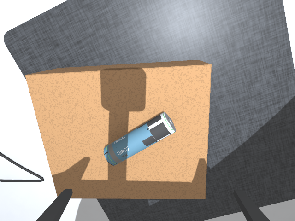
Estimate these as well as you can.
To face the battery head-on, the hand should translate one centimetre left and one centimetre up.
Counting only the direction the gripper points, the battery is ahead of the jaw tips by five centimetres.
